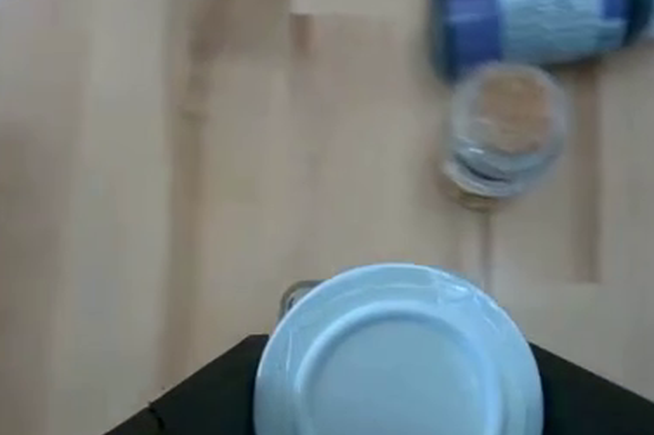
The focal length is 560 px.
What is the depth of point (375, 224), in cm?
23.0
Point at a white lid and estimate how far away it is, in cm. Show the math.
Position in the image: (398, 397)
Endpoints: (255, 411), (542, 411)
Size in the image = 542 - 255 = 287 px
True size ≈ 4.4 cm
Distance from the camera = focal length · true size / size in the image = 560 · 4.4 / 287 = 8.6 cm
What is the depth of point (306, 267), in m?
0.229
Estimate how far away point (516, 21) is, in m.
0.204
